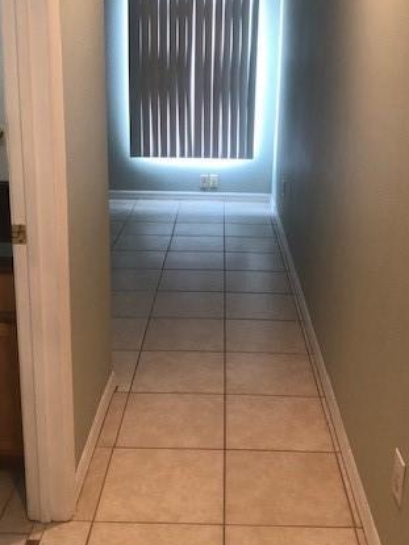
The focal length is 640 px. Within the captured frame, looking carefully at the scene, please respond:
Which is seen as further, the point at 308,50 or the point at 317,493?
the point at 308,50

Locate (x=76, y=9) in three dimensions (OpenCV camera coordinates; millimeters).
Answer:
(-376, -772, 1854)

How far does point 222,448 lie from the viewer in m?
2.38

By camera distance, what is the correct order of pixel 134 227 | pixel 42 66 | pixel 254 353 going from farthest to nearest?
pixel 134 227 > pixel 254 353 > pixel 42 66

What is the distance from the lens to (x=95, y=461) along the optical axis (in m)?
2.30

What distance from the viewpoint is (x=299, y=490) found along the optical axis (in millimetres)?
2161

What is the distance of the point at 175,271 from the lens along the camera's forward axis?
13.7 ft

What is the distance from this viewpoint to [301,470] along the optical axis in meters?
2.26

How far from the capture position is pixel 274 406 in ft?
8.71

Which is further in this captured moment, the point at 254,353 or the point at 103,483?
the point at 254,353

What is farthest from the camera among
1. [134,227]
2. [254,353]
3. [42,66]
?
[134,227]

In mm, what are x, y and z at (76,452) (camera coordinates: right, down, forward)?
(-409, 574, 2130)

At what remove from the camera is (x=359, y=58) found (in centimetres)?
205

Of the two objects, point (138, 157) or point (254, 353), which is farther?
point (138, 157)

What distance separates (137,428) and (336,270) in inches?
38.1

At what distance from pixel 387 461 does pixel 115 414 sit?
120 cm

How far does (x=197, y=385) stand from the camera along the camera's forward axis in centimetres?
281

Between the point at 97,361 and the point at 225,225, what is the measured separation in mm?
3014

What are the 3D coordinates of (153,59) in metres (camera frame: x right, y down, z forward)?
(-0.47, -1.93, 5.73)

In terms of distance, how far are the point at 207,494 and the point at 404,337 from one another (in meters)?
0.95

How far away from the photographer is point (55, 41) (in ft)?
5.31

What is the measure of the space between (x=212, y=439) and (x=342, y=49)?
1.53 metres

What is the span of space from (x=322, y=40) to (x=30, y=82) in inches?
66.4
